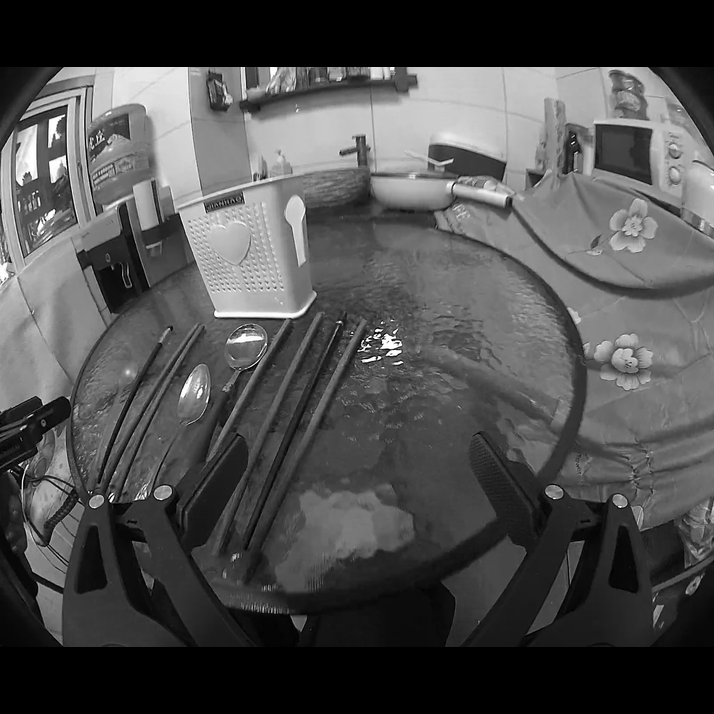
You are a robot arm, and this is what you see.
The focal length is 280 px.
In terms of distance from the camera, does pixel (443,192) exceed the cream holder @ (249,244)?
yes
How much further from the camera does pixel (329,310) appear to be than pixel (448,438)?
roughly 14.0 cm
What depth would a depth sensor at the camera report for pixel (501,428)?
roughly 17.5 cm
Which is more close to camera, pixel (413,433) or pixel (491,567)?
pixel (491,567)
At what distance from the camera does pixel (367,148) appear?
roughly 89.1 cm
